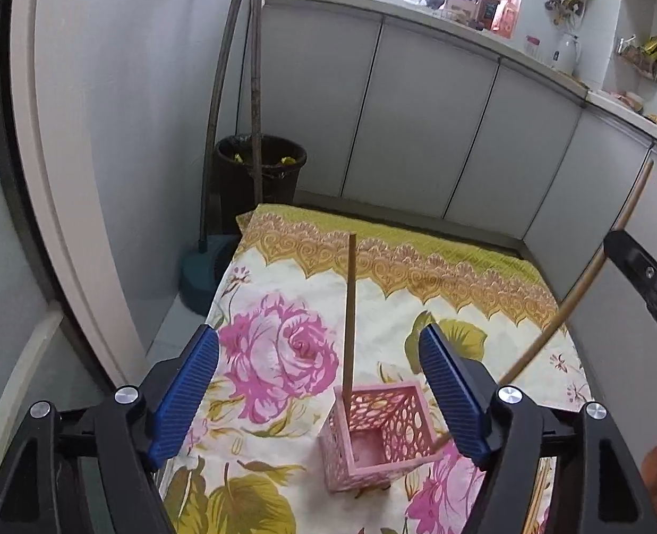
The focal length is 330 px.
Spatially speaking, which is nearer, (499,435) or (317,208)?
(499,435)

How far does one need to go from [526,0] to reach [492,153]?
0.972 meters

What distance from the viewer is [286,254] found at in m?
0.500

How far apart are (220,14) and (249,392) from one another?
0.781 m

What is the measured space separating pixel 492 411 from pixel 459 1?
5.532ft

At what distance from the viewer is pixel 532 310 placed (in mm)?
523

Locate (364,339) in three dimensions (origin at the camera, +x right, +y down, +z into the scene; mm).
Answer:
(46, 94, 414)

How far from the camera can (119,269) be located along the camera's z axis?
19.03 inches

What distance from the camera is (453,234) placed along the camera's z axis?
4.071 ft

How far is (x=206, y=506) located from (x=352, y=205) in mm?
1061

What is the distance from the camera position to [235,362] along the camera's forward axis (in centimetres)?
35.1

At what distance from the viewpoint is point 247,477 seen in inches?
10.09

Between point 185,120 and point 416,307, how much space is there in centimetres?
59.1

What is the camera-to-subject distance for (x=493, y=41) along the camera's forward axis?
29.37 inches

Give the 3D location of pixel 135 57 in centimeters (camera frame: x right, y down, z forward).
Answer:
(-28.9, -30.9, 35.3)

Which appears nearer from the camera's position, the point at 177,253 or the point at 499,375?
the point at 499,375

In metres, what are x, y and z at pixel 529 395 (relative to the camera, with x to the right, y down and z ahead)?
(0.293, 0.191, 0.387)

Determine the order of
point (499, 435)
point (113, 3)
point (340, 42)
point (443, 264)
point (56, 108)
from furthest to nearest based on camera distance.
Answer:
1. point (340, 42)
2. point (443, 264)
3. point (113, 3)
4. point (56, 108)
5. point (499, 435)

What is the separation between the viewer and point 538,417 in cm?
6.5

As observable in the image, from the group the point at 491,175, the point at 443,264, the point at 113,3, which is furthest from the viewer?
the point at 491,175

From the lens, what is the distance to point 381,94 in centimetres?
91.4

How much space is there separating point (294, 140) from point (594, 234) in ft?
3.486

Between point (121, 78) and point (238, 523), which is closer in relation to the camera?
point (238, 523)
